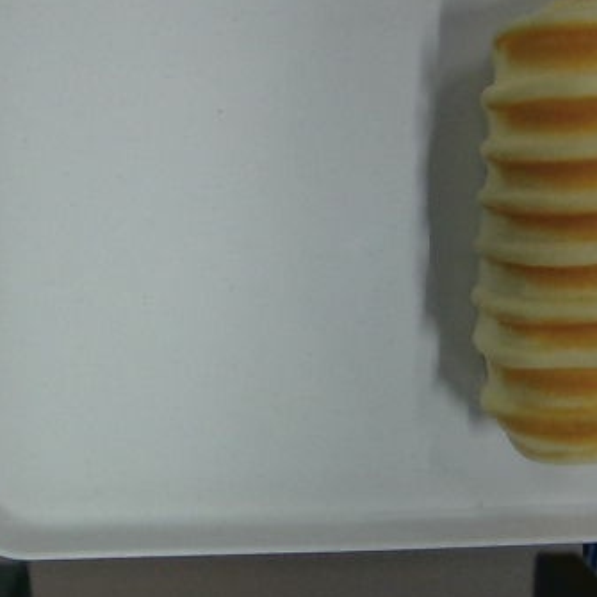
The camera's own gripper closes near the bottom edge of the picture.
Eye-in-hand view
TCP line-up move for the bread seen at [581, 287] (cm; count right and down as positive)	[10, -5]
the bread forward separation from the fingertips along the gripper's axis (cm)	10
